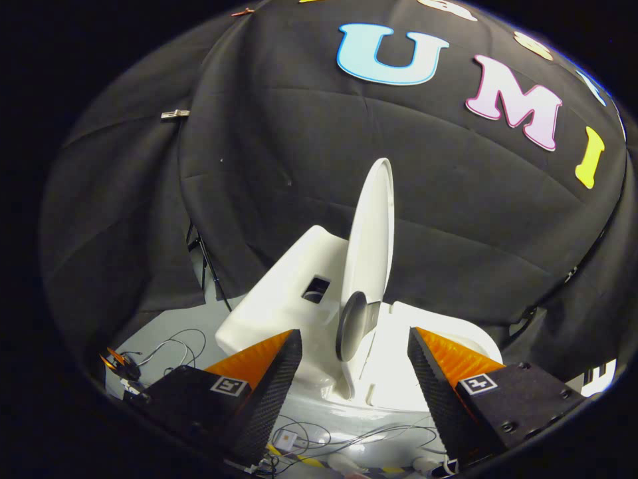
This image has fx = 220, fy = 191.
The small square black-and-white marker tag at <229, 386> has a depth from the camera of 66 millimeters.
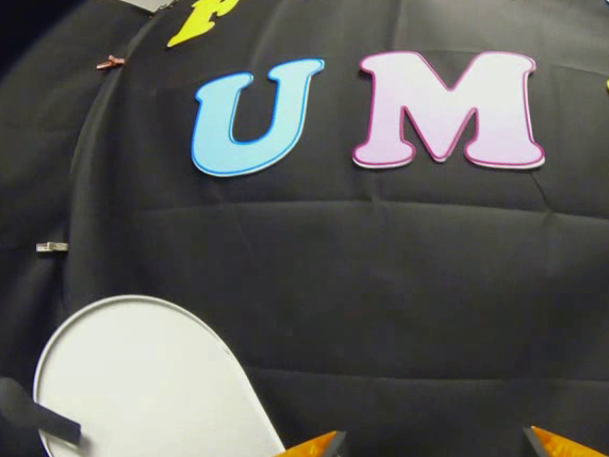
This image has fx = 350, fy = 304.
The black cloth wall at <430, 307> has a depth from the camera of 608 millimeters.
